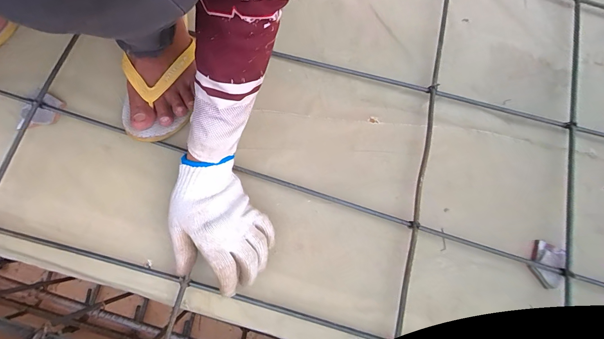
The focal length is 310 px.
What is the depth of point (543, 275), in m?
0.405
